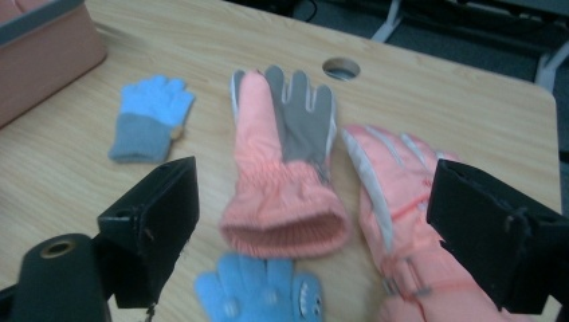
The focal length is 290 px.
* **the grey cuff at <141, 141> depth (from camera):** 28.6 cm
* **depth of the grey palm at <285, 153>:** 24.8 cm
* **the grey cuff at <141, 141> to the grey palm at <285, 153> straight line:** 14.7 cm
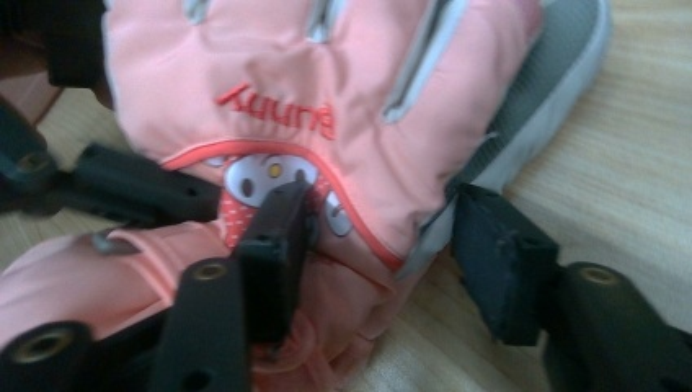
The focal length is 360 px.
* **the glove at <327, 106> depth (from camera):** 9.0 cm
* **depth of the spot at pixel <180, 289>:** 6.1 cm
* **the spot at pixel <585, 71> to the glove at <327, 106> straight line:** 7.5 cm
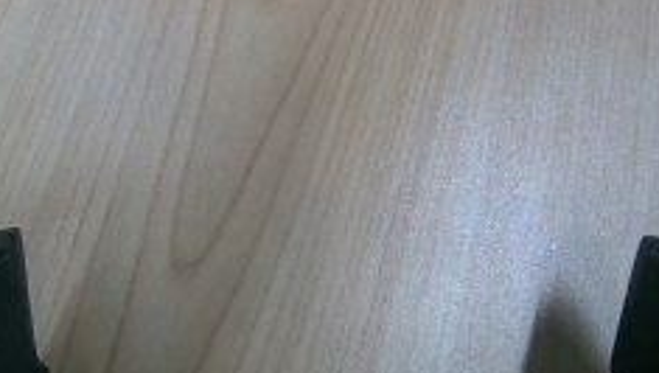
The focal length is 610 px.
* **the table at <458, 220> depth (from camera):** 11.0 cm
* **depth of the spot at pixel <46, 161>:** 10.7 cm
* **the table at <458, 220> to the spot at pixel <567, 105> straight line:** 3.3 cm
